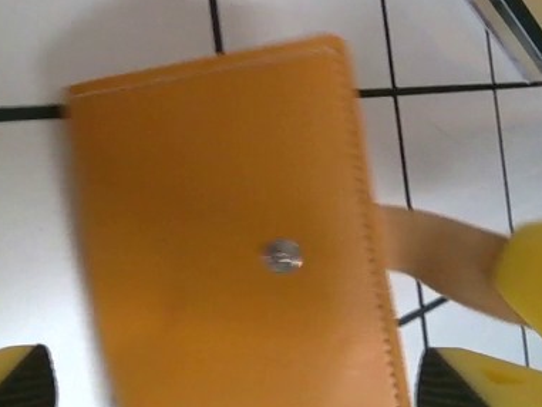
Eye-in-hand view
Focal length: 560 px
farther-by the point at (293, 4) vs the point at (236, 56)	0.070 m
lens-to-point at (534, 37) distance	0.326 m
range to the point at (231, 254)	0.148 m
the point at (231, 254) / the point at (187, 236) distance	0.012 m
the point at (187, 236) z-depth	0.147 m
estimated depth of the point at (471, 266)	0.151 m
